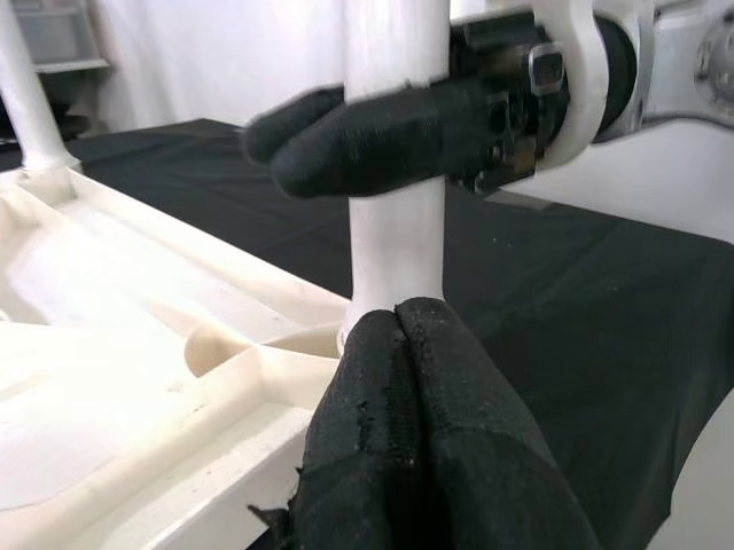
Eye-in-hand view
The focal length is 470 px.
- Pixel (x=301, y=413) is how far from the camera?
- It's about 218 mm away.
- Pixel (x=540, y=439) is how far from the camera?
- It's about 62 mm away.
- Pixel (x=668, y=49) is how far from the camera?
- It's about 178 mm away.
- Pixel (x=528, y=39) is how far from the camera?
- It's about 151 mm away.
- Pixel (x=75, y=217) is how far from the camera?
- It's about 460 mm away.
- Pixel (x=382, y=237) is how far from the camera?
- It's about 177 mm away.
